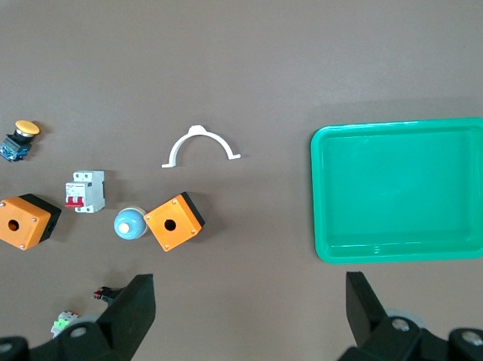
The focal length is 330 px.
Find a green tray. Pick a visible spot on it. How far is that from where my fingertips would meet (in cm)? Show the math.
Where the fingertips would meet: at (250, 278), depth ≈ 16.4 cm
Green tray: at (403, 190), depth ≈ 62.7 cm
Ahead = object depth - fingertip depth = 62.7 - 16.4 = 46.3 cm
Right of the fingertips ≈ 26.4 cm
Down from the fingertips ≈ -0.1 cm
Distance = √(ahead² + right² + down²) = √(46.3² + 26.4² + (-0.1)²) = 53.3 cm
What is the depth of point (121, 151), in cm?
64.2
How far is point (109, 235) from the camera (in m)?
0.66
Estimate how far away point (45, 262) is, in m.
0.68
